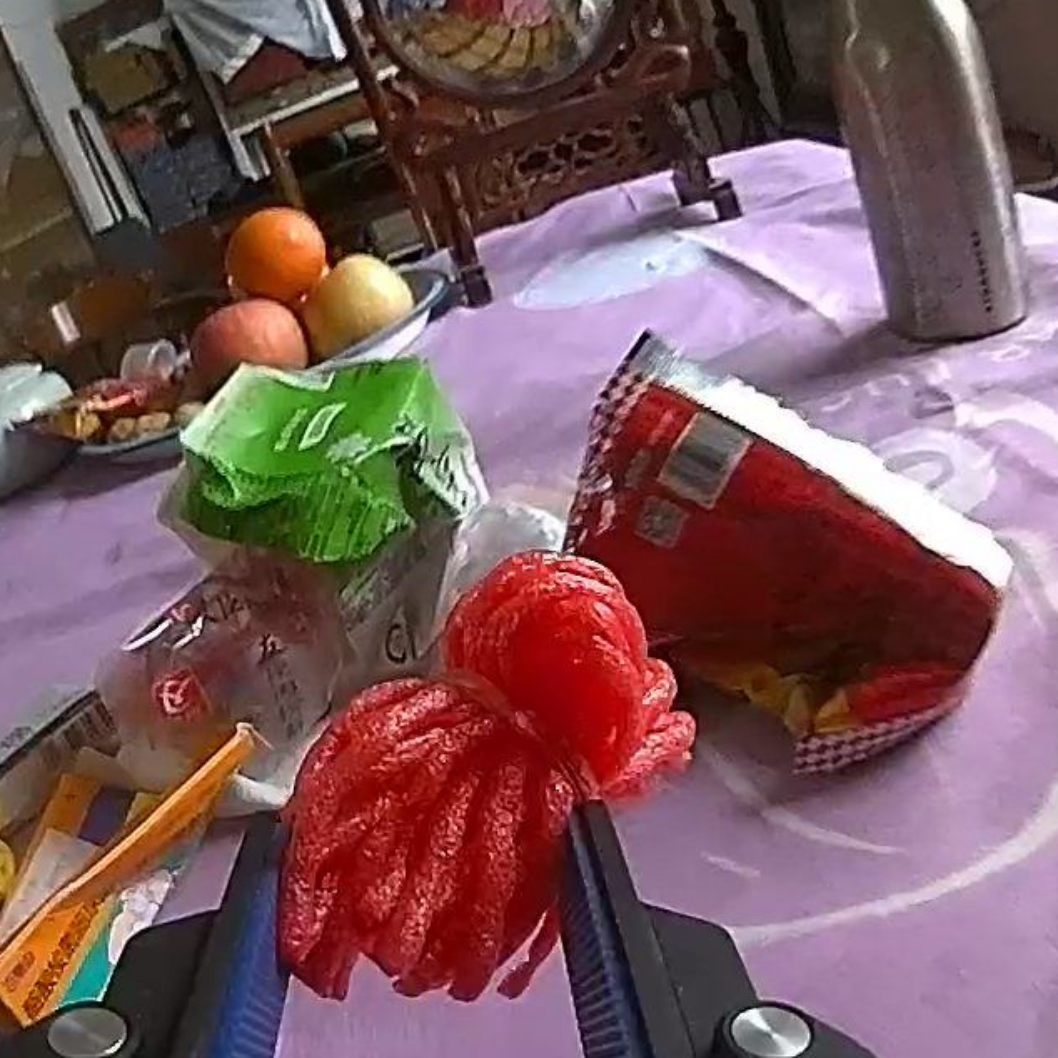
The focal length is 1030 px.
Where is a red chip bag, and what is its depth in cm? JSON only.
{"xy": [781, 548], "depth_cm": 22.6}
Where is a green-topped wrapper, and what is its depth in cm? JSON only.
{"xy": [331, 481], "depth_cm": 25.8}
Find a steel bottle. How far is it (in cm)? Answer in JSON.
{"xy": [923, 114], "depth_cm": 35.5}
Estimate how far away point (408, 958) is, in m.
0.115
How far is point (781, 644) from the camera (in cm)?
23.4
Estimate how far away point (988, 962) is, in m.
0.157
